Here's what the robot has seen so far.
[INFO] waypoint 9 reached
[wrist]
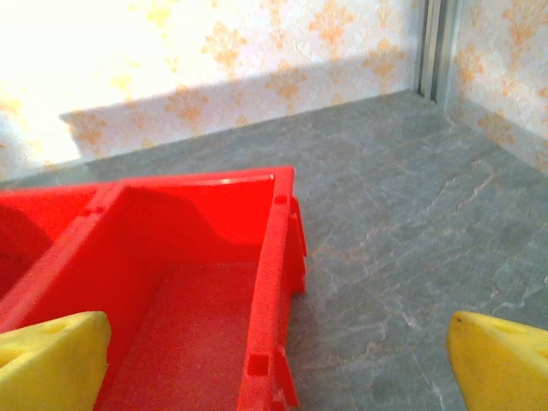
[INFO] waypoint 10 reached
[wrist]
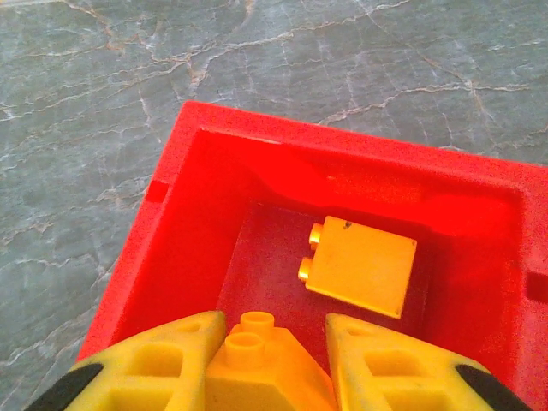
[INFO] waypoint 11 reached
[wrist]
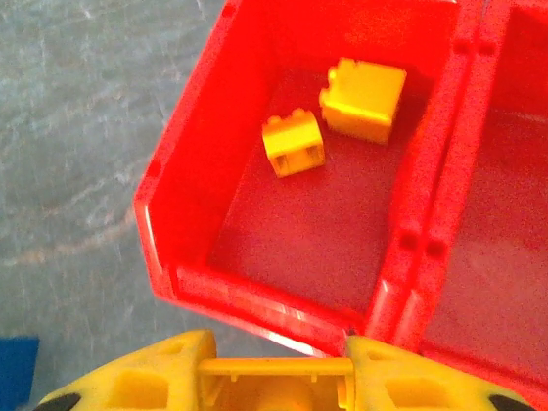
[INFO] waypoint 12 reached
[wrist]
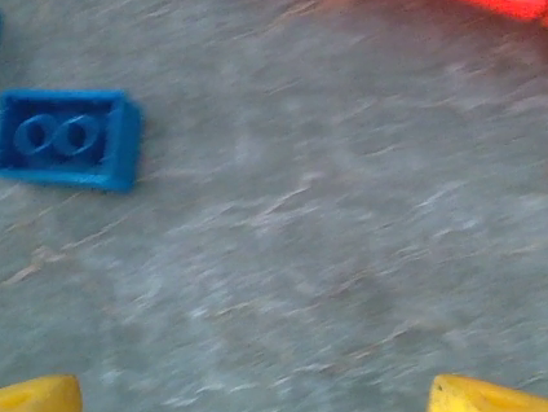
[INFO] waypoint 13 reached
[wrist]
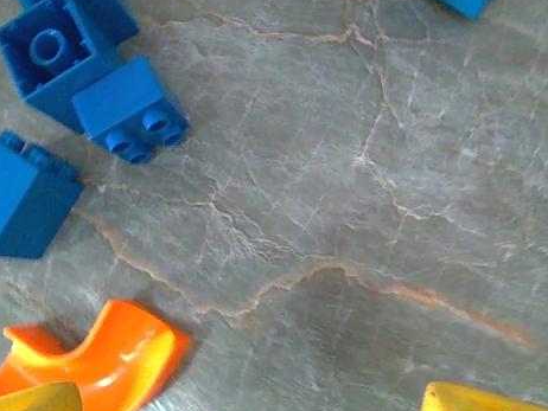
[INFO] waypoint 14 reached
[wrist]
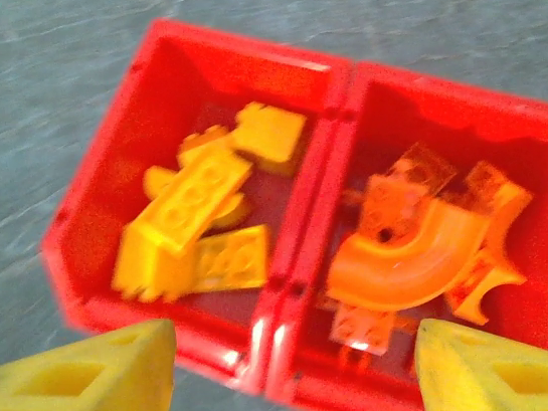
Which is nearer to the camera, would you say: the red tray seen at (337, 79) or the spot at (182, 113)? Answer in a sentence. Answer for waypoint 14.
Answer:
It's the red tray seen at (337, 79).
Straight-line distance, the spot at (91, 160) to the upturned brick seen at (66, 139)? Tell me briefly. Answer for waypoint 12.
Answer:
approx 1.1 centimeters
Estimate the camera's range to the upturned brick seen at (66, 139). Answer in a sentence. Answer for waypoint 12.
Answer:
It's roughly 17.5 centimeters from the lens.
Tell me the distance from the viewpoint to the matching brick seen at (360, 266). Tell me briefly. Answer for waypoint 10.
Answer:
13.5 centimeters, roughly.
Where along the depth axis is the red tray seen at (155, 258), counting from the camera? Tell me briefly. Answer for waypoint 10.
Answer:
Looks like 10.5 centimeters.
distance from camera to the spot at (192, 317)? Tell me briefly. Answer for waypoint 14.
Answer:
Estimated at 22.8 centimeters.
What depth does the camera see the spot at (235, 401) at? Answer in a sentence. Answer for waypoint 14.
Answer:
The camera is 24.0 centimeters from the spot at (235, 401).
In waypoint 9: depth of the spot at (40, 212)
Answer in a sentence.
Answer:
The depth is 23.9 centimeters.
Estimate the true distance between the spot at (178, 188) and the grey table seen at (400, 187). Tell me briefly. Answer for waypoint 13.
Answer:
Straight line: 8.8 centimeters.
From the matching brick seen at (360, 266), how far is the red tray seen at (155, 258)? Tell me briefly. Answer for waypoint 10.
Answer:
roughly 7.8 centimeters
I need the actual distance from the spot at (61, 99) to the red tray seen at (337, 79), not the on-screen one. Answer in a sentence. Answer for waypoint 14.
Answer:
My estimate is 23.3 centimeters.
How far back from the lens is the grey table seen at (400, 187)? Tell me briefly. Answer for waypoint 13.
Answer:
Roughly 17.9 centimeters from the viewpoint.
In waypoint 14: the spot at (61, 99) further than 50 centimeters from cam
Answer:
no
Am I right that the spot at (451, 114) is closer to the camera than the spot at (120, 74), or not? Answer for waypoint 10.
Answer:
yes
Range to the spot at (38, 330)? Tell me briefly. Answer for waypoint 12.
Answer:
Approximately 18.6 centimeters.
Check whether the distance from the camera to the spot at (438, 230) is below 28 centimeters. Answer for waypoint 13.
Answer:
yes
